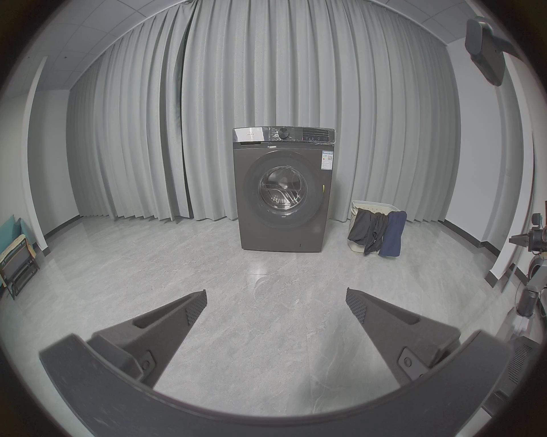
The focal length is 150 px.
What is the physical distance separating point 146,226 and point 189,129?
1220 millimetres

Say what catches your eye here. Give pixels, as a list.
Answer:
- wall (12, 165)

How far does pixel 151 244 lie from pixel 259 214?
106.9 cm

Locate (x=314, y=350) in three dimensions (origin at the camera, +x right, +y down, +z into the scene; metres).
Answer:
(0.167, 0.527, 0.455)

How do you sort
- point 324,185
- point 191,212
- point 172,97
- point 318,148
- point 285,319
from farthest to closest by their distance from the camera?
point 191,212 > point 172,97 > point 324,185 > point 318,148 > point 285,319

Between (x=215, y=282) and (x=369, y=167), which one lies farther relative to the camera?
(x=369, y=167)

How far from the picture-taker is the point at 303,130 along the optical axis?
2.417ft

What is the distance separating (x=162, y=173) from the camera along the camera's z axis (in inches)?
49.19

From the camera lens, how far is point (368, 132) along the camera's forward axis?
1.148m

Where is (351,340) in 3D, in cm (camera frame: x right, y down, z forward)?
(33.4, 51.9, 47.1)

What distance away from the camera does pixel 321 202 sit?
2.940 ft

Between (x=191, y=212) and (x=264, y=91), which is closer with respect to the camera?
(x=264, y=91)

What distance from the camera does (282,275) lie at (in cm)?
86.5

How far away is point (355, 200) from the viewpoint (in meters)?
1.125

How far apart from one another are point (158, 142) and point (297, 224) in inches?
59.00

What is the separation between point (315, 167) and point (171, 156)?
1417mm

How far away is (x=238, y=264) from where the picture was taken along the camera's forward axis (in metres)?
0.953

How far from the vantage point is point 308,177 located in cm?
83.0
